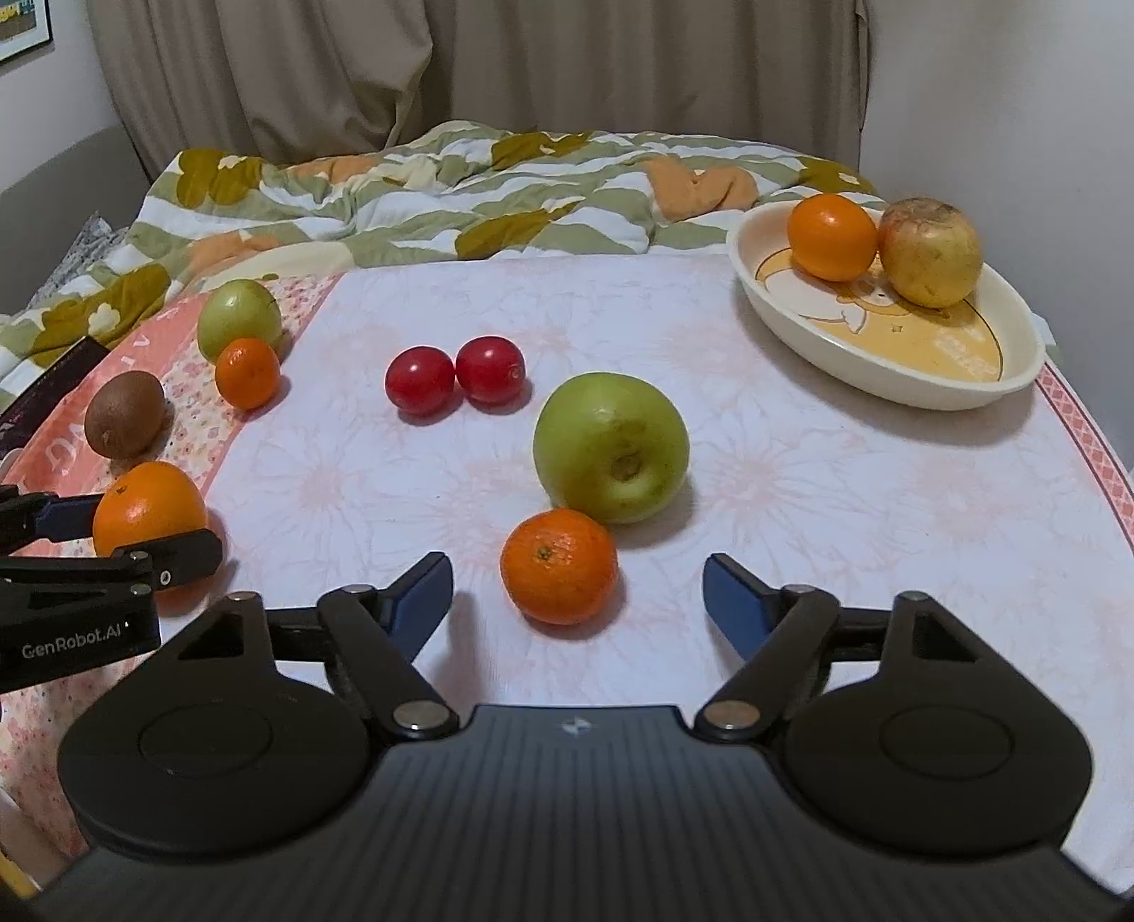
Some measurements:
**Between the pale floral cloth at (780,483) and the rumpled striped quilt at (454,199), what's the distance in millimeters?**
~856 mm.

**Between the yellowish fruit at (930,252) and the green apple at (612,446), what's the distance in millimeters?**
~226 mm.

**Between the small mandarin at (560,564) and the cream dish at (922,380), what's the distance in millimeters?**
~162 mm.

**What width must the gripper clear to close on the small mandarin at (560,564) in millimeters?**
~35 mm.

**Camera-to-cream dish at (922,380) range in millimeters?**
~183 mm.

**Estimate the camera's range to the rumpled striped quilt at (454,199). (in millimeters)**
~867 mm.

